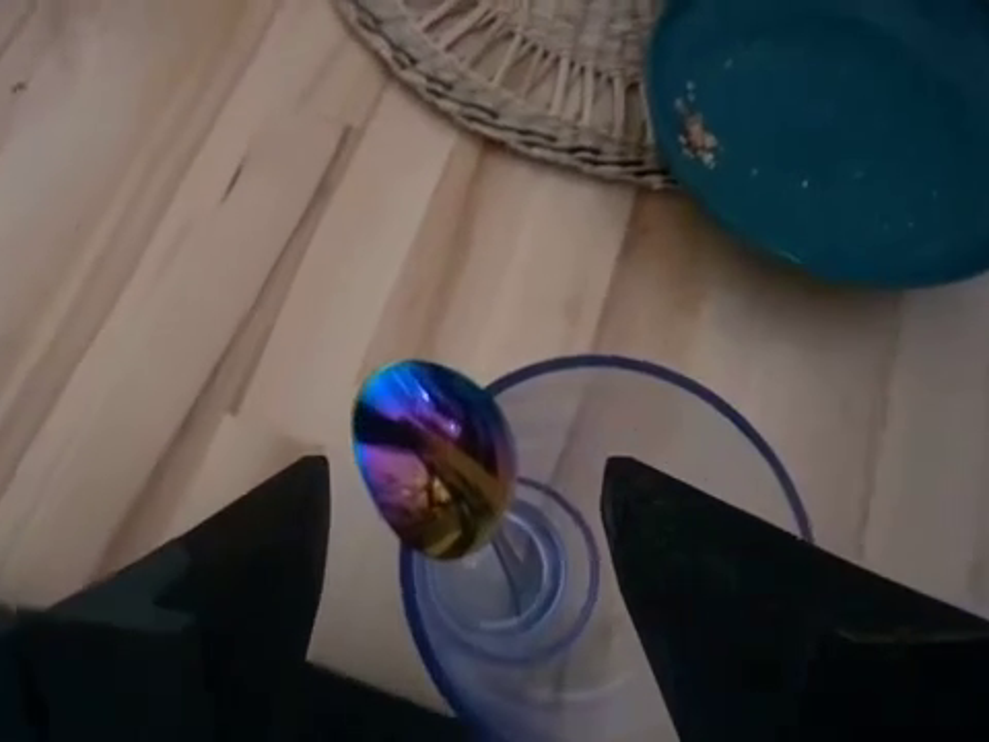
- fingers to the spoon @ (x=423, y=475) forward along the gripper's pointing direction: 1.4 cm
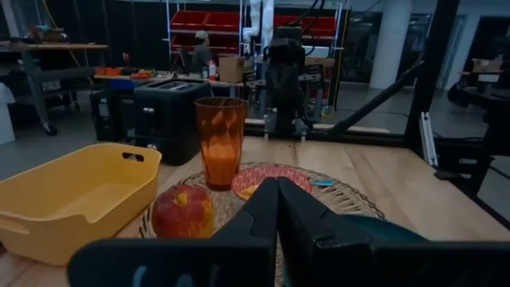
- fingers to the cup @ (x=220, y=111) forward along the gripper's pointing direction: 31.3 cm
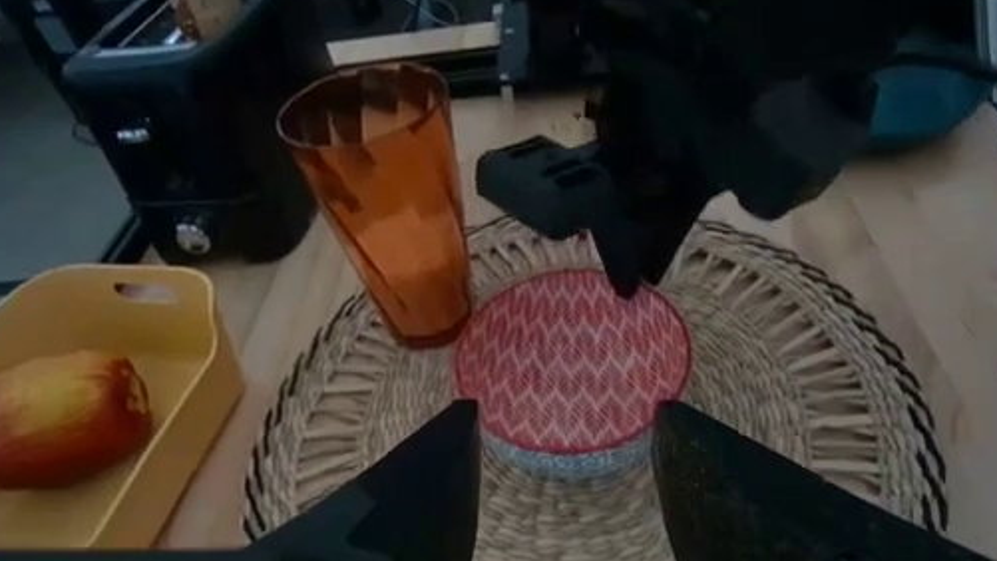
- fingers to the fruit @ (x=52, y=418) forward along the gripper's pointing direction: 21.3 cm
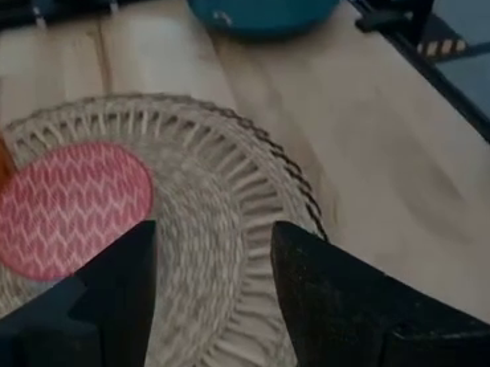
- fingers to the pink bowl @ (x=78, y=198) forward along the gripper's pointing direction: 19.3 cm
